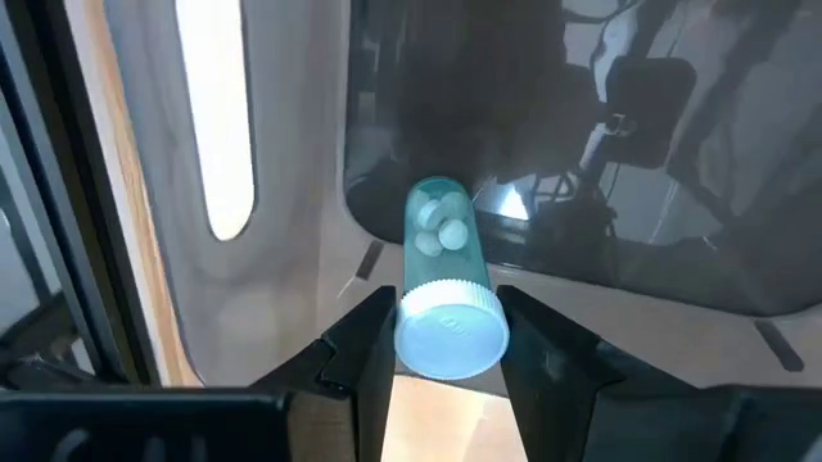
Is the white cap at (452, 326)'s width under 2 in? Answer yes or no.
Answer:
Yes
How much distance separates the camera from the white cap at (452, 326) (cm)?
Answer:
Close to 8.9 cm.
